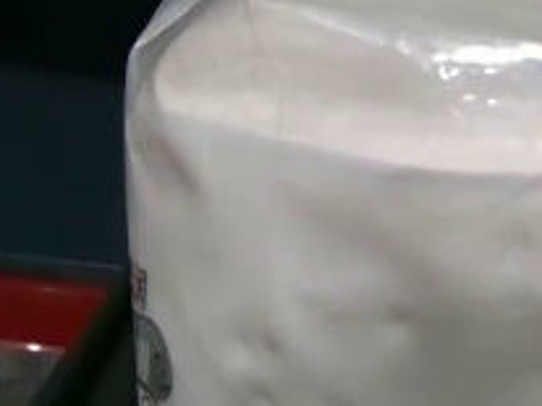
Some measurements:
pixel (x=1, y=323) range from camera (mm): 414
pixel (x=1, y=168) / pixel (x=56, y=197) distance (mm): 34
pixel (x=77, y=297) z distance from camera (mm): 401
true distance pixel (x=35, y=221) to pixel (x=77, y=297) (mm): 47
